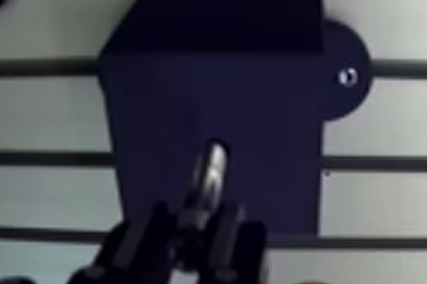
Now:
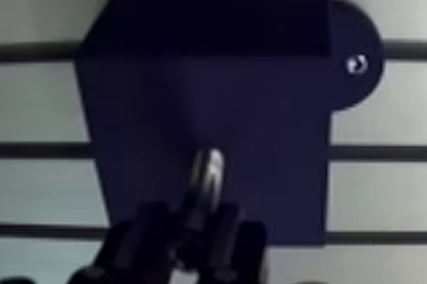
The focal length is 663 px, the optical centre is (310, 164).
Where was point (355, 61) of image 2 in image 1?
[346, 73]
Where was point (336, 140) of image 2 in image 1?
[328, 150]
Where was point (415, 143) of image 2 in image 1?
[403, 154]
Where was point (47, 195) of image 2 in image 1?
[61, 201]
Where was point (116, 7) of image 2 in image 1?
[133, 27]
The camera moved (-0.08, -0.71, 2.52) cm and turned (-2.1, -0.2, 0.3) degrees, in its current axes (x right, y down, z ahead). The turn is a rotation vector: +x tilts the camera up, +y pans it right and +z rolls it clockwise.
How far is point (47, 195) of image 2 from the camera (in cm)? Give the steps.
Match in image 1: (61, 201)
Lens distortion: too large to triangulate
Depth by eye ≈ 30.1 cm
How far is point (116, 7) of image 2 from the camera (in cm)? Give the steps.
Match in image 1: (133, 27)
Lens distortion: too large to triangulate
Depth by eye ≈ 20.3 cm
